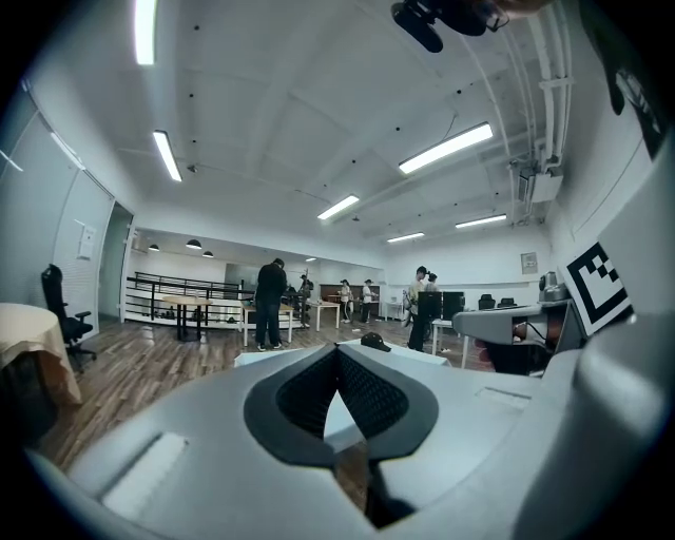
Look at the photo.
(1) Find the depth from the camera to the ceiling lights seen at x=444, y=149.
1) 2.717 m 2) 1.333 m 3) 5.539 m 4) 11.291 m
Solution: 2)
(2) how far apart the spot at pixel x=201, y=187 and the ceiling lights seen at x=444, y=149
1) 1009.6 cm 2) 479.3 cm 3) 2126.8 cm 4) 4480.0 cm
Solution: 2)
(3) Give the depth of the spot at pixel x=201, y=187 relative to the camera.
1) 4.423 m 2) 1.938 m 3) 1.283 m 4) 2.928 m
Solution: 4)
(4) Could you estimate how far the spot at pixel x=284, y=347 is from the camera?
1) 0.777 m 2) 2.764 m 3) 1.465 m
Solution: 2)
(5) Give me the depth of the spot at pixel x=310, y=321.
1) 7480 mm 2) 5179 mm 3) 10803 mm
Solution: 2)
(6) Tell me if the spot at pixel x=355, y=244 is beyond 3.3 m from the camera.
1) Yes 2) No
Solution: 1)
